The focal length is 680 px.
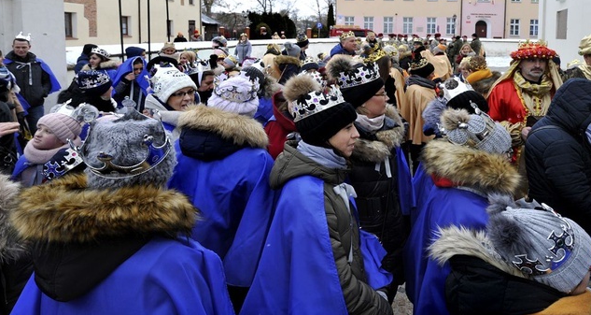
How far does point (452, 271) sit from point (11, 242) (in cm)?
194

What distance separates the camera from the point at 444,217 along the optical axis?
11.6 feet

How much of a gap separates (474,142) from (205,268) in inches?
72.6

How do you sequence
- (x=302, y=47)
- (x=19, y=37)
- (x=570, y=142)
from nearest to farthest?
(x=570, y=142)
(x=19, y=37)
(x=302, y=47)

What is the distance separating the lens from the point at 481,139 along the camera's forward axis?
12.2 feet

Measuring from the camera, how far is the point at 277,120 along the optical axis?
515 cm

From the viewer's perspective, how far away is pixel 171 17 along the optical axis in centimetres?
4531

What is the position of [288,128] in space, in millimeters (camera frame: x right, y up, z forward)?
(-49, 217, 5100)

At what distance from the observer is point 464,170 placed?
3.45 m

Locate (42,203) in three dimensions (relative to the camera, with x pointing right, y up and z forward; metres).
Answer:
(-0.91, -0.16, 2.45)

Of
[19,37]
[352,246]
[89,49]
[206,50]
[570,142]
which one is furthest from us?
[206,50]

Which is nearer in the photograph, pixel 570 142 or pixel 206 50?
pixel 570 142

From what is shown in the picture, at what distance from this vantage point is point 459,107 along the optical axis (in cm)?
486

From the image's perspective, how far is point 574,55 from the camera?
1678 cm

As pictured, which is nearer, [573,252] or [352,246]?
[573,252]

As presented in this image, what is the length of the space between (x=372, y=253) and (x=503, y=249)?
92 centimetres

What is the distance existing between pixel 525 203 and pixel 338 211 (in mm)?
848

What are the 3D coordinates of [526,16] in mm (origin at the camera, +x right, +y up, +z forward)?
(23038, 14082, 67551)

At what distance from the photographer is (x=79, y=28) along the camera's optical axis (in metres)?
34.5

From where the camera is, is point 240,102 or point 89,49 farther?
point 89,49

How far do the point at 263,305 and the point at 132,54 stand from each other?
979 centimetres

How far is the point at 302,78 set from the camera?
404cm

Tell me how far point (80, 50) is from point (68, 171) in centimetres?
1286
